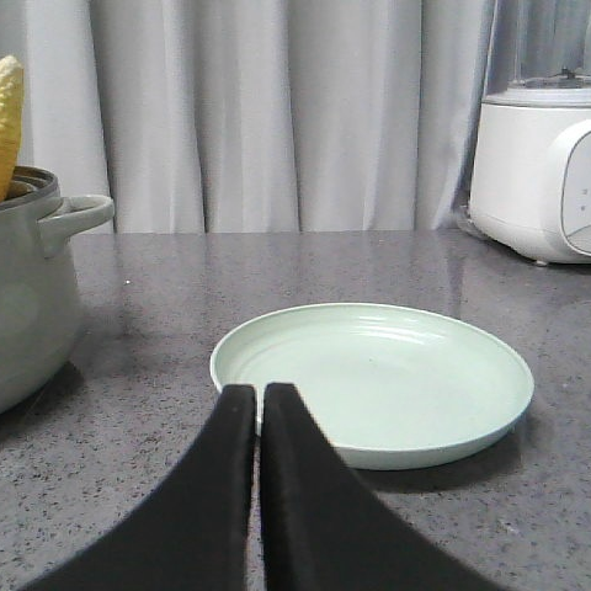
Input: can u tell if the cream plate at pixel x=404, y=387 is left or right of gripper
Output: right
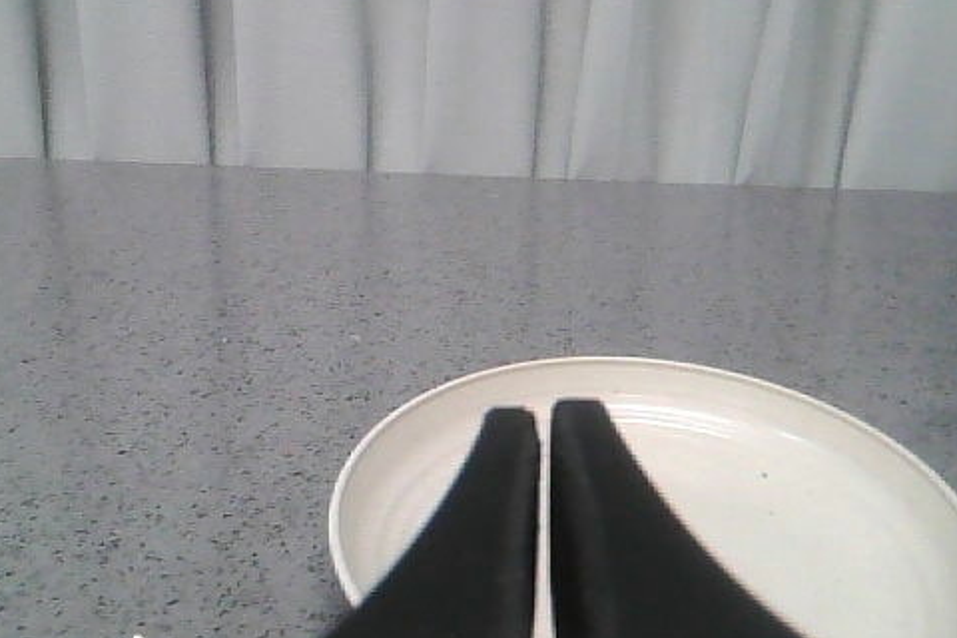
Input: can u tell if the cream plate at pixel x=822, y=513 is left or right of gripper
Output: right
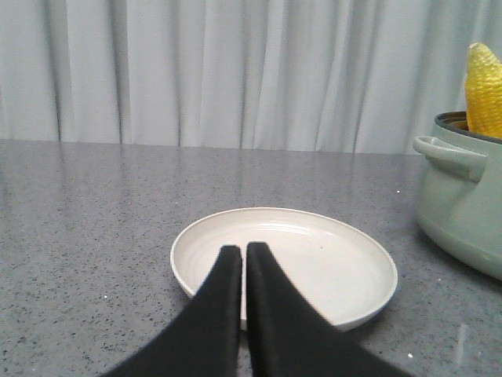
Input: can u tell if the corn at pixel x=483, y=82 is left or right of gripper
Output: right
